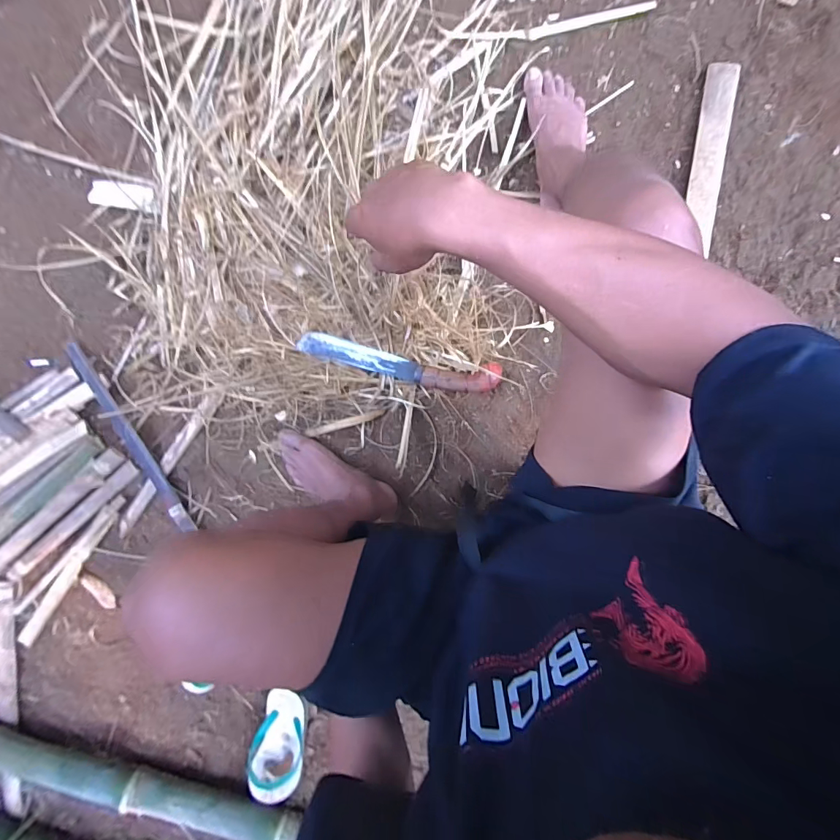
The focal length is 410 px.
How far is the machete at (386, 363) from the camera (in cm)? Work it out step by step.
Endpoints: (295, 346), (500, 382)
Actual span ≈ 35.3 cm
Span in pixels = sqrt((500 - 295)^2 + (382 - 346)^2) = 208 px
Depth = focal length * actual span / span in pixels = 410 * 35.3 / 208 = 69.6 cm
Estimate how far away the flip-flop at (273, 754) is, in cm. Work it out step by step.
Endpoints: (286, 690), (270, 806)
Actual span ≈ 23.7 cm
Span in pixels = sqrt((286 - 270)^2 + (806 - 690)^2) = 117 px
Depth = focal length * actual span / span in pixels = 410 * 23.7 / 117 = 83.1 cm
